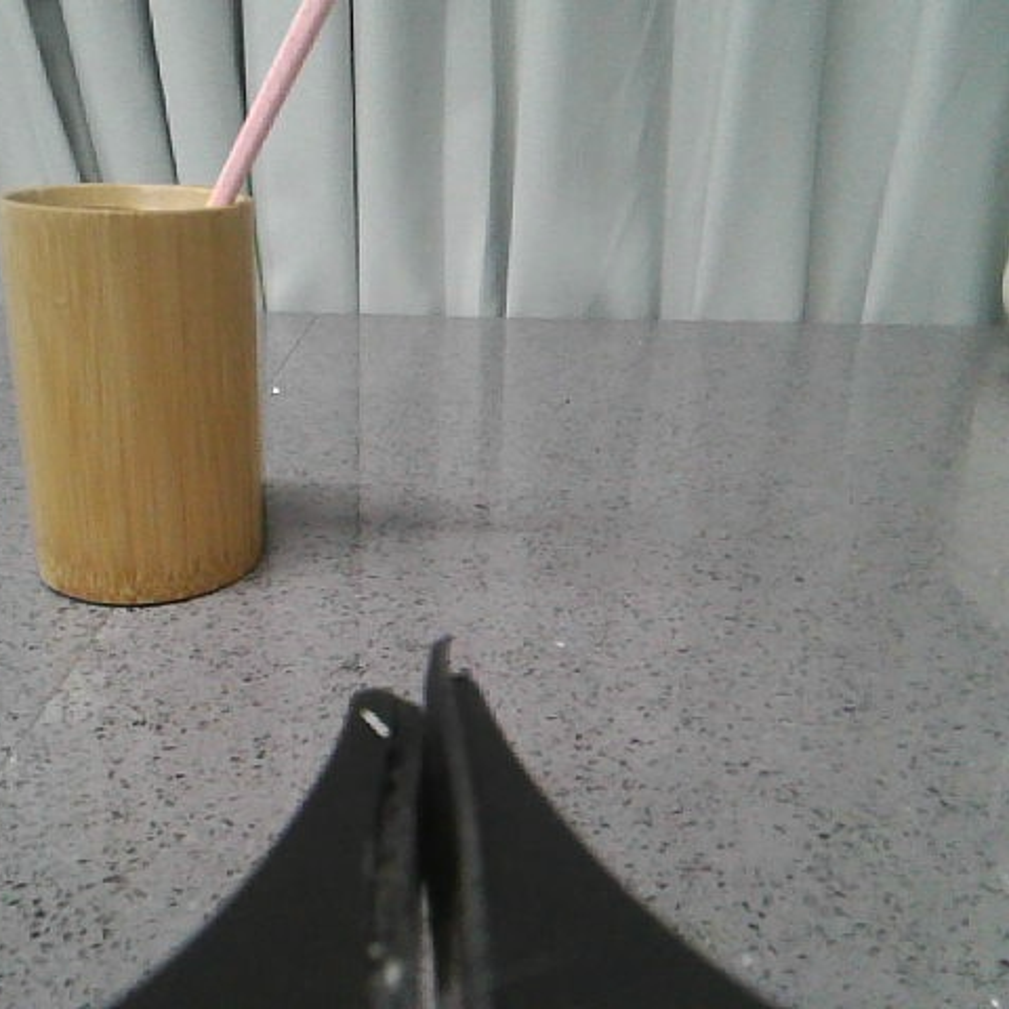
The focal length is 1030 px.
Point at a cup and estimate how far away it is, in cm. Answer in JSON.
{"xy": [127, 278], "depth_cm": 31.2}
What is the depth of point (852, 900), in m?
0.229
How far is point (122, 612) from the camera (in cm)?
34.6
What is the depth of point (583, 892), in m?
0.074
